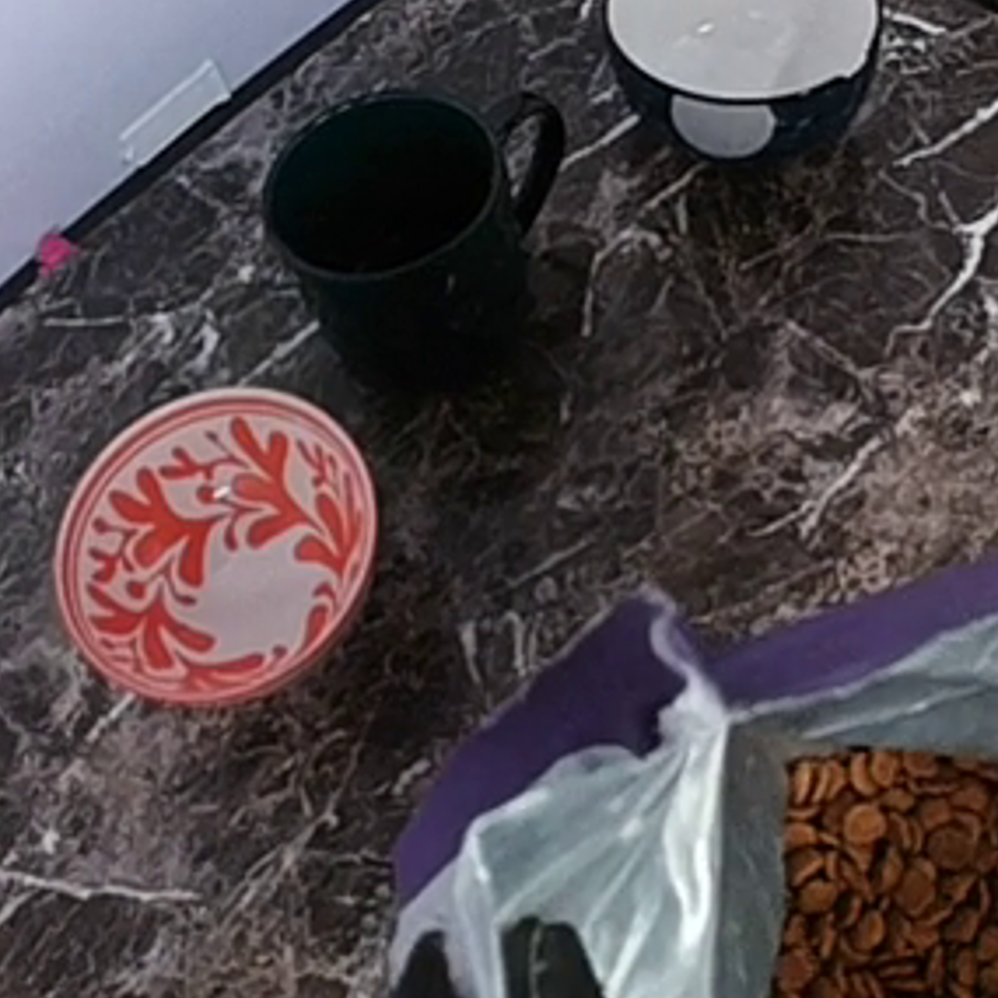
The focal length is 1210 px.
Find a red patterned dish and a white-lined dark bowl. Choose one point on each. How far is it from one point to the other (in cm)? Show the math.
Red patterned dish: pixel (211, 558), depth ≈ 42.2 cm
White-lined dark bowl: pixel (744, 26), depth ≈ 47.2 cm
Difference in the image plane ≈ 29.1 cm
Depth difference = 47.2 − 42.2 = 5.0 cm
Straight-line distance = √(difference in the image plane² + depth difference²) = √(29.1² + 5.0²) = 29.5 cm
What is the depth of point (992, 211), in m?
0.467
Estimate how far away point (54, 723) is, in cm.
41.5
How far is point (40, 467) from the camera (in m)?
0.482
